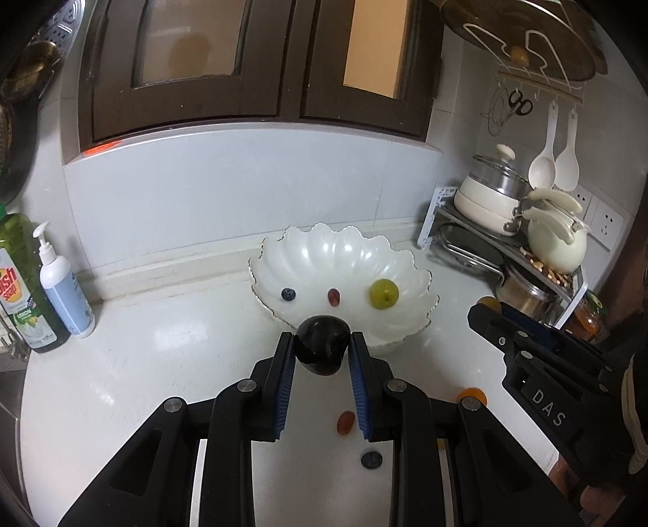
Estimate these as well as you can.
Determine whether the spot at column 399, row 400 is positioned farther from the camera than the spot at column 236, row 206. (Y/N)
N.
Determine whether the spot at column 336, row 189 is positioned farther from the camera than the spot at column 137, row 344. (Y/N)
Y.
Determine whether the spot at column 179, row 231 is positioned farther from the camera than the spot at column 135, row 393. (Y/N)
Y.
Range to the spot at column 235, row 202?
38 cm.
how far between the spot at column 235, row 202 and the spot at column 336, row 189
19 cm.
